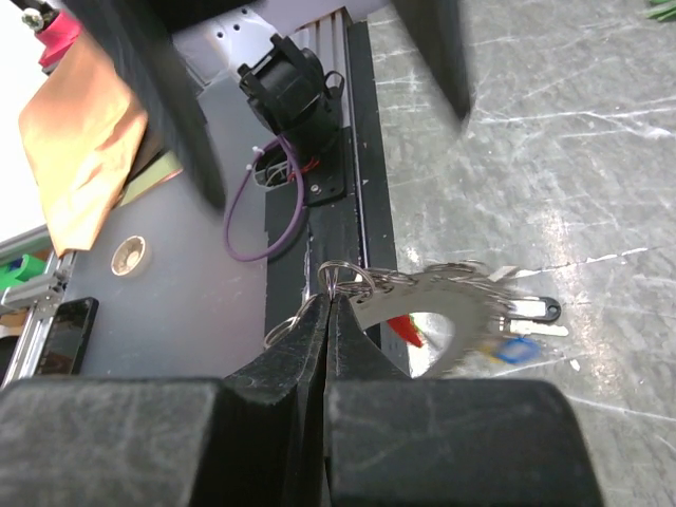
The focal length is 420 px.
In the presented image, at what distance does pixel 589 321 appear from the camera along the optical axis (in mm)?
334

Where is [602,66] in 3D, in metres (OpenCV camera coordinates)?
(0.275, -0.199, 0.440)

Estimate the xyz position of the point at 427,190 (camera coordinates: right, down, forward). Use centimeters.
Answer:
(9.0, -6.7, 46.0)

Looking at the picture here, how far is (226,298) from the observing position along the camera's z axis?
19.80 inches

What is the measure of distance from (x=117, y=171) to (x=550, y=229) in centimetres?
67.6

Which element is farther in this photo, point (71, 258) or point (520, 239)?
point (71, 258)

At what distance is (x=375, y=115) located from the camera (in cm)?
55.2

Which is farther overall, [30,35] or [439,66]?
[30,35]

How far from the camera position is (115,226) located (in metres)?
0.676

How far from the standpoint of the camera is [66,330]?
591 mm

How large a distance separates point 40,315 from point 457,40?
0.764 metres

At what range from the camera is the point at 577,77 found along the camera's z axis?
447 mm

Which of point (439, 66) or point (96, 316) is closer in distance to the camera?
point (439, 66)

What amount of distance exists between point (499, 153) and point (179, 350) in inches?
16.94

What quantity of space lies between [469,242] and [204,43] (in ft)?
1.959

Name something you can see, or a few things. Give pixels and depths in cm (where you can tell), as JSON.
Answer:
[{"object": "blue key", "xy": [513, 351], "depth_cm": 34.6}, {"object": "keyring", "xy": [465, 304]}, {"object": "red key", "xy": [406, 331]}, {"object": "dark key", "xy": [540, 308], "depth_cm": 35.1}]

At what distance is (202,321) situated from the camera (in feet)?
1.647

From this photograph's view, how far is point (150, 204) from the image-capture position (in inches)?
26.12
